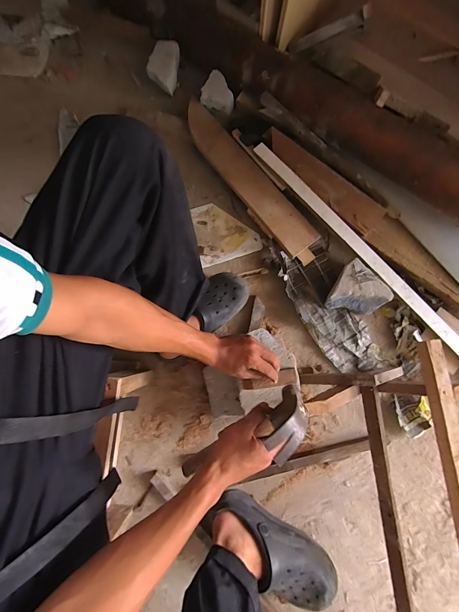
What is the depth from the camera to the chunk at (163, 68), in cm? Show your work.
Edges: (172, 40), (166, 93)
Physical size across the line of sight ≈ 16.2 cm
Size in the image = √((172 - 166)² + (93 - 40)²) = 53 px
Focal length ≈ 290 px
Depth = focal length · physical size / size in the image = 290 · 16.2 / 53 = 88.6 cm
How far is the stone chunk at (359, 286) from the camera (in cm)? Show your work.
Edges: (345, 265), (388, 303)
Physical size across the line of sight ≈ 14.4 cm
Size in the image = √((388 - 345)² + (303 - 265)²) = 57 px
Depth = focal length · physical size / size in the image = 290 · 14.4 / 57 = 73.3 cm
